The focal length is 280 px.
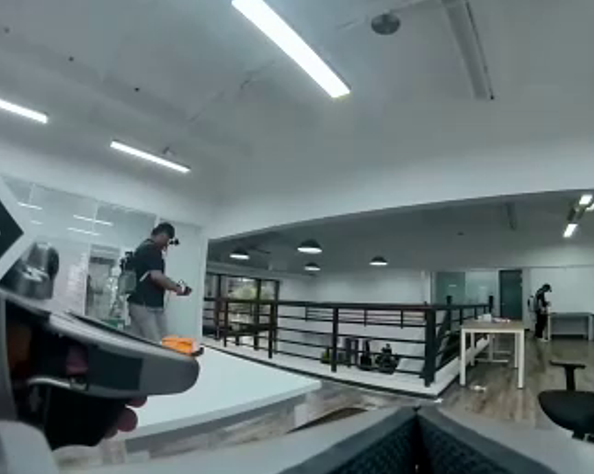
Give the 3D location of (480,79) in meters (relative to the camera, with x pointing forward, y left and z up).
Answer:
(2.384, -1.814, 1.820)

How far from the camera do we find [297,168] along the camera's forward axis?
4.602 m

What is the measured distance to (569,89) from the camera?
1.875 metres

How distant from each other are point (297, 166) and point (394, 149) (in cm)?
173.7

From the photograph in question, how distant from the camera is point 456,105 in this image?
2814 mm

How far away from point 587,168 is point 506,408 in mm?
2558

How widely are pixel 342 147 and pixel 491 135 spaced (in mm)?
2070

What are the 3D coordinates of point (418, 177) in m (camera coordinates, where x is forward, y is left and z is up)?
(3.037, -1.372, 0.743)

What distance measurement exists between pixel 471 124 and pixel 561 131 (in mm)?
1027

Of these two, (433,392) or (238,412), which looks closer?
(238,412)

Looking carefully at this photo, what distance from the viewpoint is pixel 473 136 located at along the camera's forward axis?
261.7cm

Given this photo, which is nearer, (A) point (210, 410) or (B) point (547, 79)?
(A) point (210, 410)

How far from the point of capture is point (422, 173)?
300.7 centimetres

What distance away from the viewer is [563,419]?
2.256 ft

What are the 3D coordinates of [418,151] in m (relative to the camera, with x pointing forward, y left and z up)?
(3.098, -1.392, 1.083)

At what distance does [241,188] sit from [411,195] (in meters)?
3.563

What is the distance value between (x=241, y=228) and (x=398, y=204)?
10.439 ft

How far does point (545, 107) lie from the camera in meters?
2.060

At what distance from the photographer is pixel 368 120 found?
145.88 inches

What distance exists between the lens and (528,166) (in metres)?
2.116
